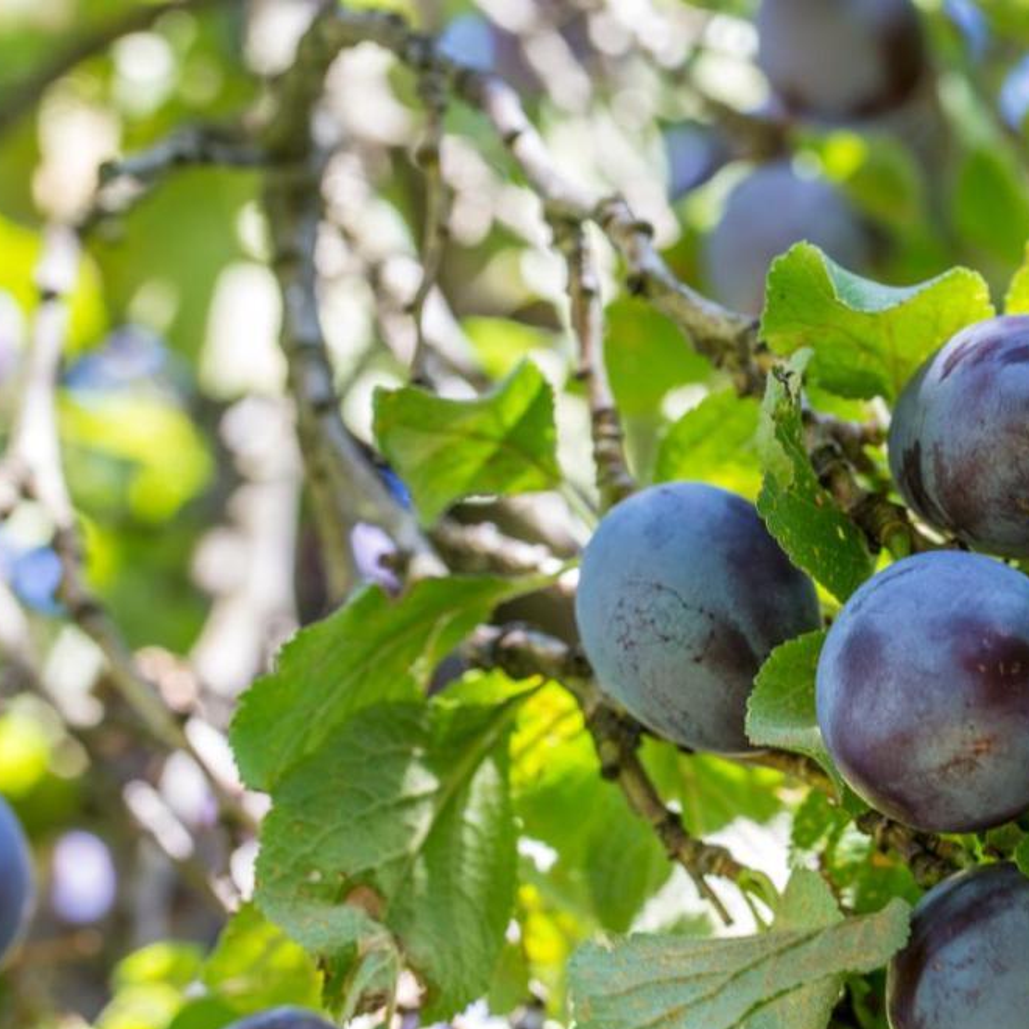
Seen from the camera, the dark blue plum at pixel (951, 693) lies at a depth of thirty-four centimetres.
